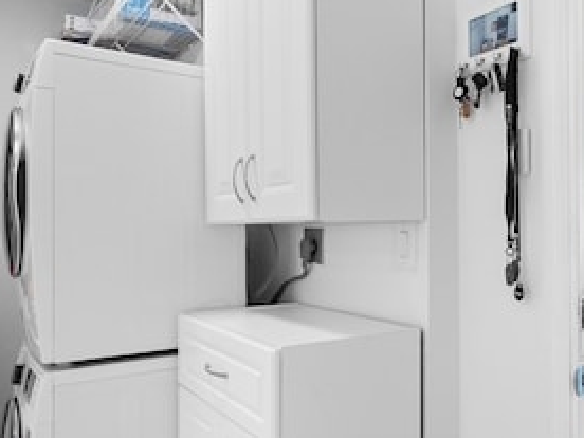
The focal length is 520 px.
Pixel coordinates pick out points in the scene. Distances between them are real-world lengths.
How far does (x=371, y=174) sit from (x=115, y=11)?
1.81 metres

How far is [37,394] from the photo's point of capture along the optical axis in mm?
1632

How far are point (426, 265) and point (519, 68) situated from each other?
50 centimetres

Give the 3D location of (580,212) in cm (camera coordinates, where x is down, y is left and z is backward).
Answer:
(-1, -60, -99)

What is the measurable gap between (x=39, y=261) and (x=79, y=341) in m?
0.26

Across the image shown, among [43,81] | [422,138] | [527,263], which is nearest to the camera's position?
[527,263]

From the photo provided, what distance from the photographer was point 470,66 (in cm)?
122

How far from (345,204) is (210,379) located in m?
0.64

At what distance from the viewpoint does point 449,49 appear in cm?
130

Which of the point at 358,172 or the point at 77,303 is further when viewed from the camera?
the point at 77,303

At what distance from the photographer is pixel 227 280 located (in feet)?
6.03

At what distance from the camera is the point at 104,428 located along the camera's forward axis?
63.9 inches

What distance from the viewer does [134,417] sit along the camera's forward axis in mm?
1662

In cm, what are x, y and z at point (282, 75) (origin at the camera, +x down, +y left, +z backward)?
(-35, 1, -129)

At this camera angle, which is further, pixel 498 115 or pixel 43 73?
pixel 43 73

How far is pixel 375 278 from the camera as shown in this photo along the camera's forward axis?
57.3 inches

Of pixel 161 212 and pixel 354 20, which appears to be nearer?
pixel 354 20

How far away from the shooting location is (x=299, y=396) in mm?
1134

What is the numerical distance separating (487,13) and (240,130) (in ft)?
2.36

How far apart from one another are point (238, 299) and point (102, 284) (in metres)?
0.43

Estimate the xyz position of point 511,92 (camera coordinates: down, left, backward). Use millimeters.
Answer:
(-274, -479, -1070)

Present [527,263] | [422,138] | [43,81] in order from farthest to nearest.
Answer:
[43,81] → [422,138] → [527,263]

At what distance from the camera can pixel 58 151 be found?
63.8 inches
